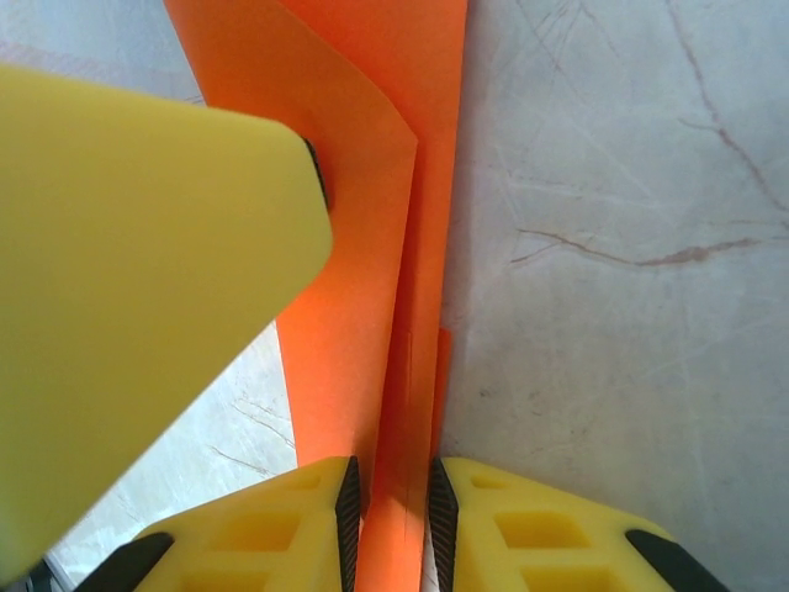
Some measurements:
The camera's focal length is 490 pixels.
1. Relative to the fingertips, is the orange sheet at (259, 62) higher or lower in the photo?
higher
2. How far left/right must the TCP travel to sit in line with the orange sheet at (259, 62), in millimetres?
28 mm to the left
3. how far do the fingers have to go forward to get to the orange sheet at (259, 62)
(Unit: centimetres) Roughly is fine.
4 cm
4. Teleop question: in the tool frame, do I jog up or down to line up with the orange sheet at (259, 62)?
up
